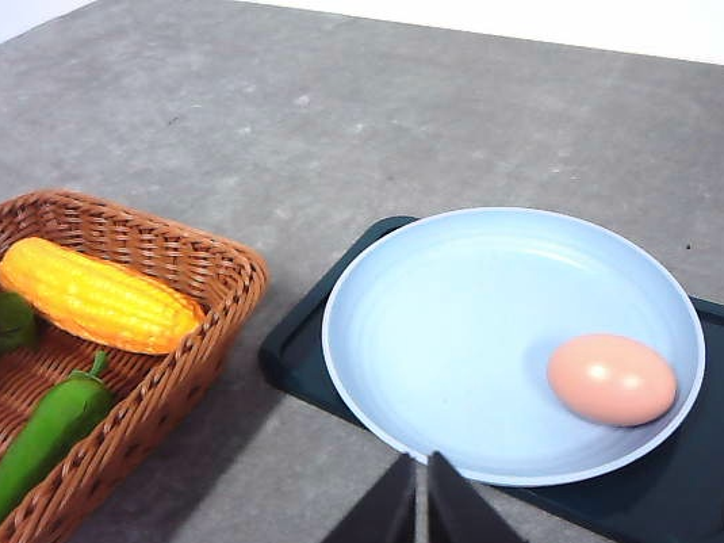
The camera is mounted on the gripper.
(1) distance from the plate seen at [451, 312] to the basket seen at [213, 270]? Report lengths in m.
Solution: 0.138 metres
(2) What's the camera's distance to the corn cob? Report lengths in m.
Solution: 0.324 metres
(3) How wide do my fingers need to spread to hold the egg? Report lengths in m.
Solution: 0.042 metres
(4) How far back from the lens is the egg? Report lengths in m.
Solution: 0.283 metres
(5) Seen from the camera, which is farther off, the basket or the black tray?
Solution: the basket
